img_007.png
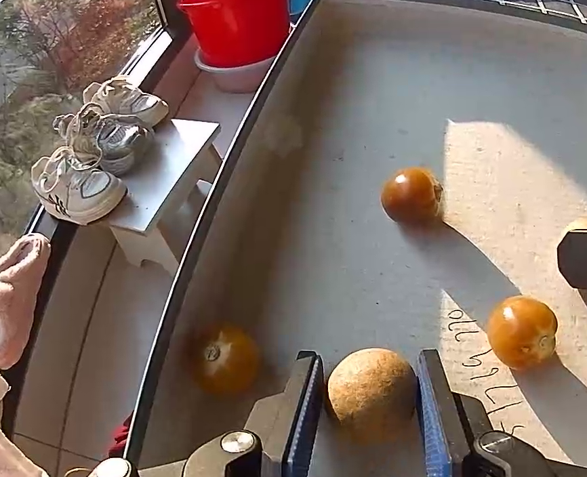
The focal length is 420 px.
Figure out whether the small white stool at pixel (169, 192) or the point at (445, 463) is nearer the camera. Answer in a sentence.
It looks like the point at (445, 463) is nearer.
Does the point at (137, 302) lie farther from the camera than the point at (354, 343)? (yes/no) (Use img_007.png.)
Yes
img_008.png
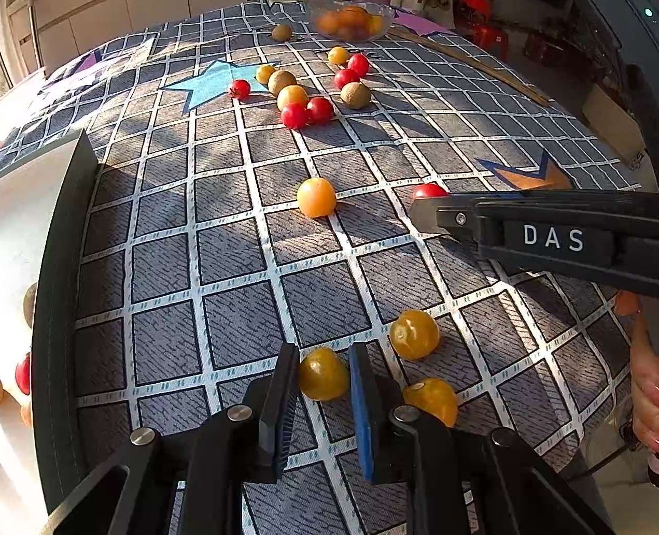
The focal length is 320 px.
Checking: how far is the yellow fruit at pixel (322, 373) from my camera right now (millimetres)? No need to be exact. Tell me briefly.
Roughly 108mm from the viewpoint.
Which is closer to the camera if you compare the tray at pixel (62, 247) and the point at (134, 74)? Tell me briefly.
Closer: the tray at pixel (62, 247)
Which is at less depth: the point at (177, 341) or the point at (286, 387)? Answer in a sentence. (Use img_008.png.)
The point at (286, 387) is the nearer one.
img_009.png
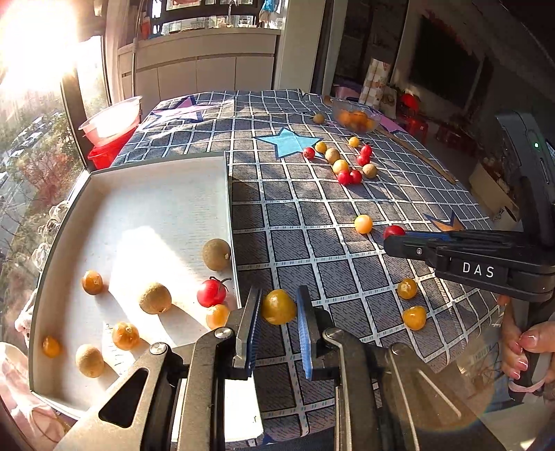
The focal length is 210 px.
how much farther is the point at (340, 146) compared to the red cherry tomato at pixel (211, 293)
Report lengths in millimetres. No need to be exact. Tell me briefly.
Approximately 224mm.
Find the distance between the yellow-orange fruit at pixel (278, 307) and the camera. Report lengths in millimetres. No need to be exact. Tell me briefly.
Roughly 106mm.
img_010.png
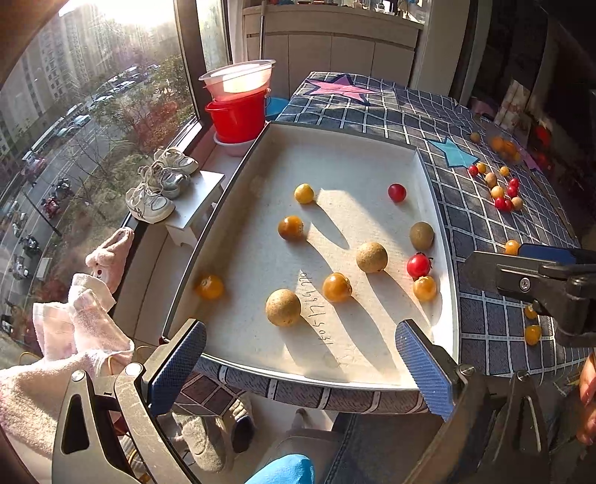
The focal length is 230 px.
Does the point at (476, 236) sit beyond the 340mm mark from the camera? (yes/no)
No
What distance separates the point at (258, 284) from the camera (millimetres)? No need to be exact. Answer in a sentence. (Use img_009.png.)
The point at (258, 284) sits about 184mm away.
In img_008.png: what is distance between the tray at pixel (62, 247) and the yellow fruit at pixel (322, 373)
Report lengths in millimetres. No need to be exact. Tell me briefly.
roughly 152mm
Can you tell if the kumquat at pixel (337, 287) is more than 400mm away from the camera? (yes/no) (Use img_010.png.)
No
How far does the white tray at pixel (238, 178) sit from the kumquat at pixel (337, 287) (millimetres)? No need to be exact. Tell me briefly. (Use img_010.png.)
Approximately 143mm.
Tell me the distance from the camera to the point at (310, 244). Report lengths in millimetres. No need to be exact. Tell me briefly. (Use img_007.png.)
Maybe 160mm.
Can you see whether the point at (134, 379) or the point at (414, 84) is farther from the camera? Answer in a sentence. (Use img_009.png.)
The point at (414, 84) sits farther back.
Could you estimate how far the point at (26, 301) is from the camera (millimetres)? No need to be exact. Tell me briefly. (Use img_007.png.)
Looks like 614mm.
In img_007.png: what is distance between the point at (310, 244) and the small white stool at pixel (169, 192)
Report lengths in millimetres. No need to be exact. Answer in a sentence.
I get 621mm.
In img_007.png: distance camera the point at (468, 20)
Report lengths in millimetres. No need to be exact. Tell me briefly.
Close to 226mm.
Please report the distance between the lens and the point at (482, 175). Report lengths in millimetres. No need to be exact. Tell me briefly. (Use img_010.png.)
303mm or so.
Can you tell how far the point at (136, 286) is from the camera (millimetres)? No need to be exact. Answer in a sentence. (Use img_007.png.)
It's 847mm away.
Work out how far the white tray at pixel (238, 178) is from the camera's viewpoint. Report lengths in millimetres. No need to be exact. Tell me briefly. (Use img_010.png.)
Looks like 217mm.
